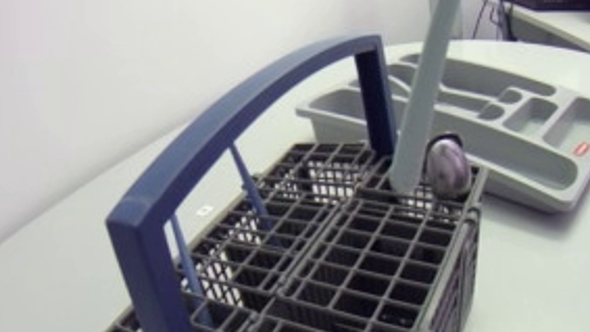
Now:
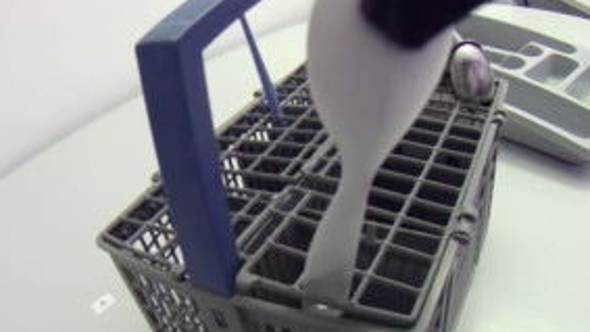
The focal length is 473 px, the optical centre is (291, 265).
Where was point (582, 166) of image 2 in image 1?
[559, 215]
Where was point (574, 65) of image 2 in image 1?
[553, 108]
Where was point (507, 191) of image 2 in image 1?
[490, 245]
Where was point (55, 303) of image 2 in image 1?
out of view
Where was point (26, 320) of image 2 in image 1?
out of view
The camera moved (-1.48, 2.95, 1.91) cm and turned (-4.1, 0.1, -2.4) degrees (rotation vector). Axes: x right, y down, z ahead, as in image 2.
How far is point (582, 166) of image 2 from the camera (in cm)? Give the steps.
Same point in image 1: (559, 215)
Lens distortion: too large to triangulate
Estimated depth: about 38.5 cm
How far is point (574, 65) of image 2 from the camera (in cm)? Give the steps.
Same point in image 1: (553, 108)
Lens distortion: too large to triangulate
Estimated depth: about 48.6 cm
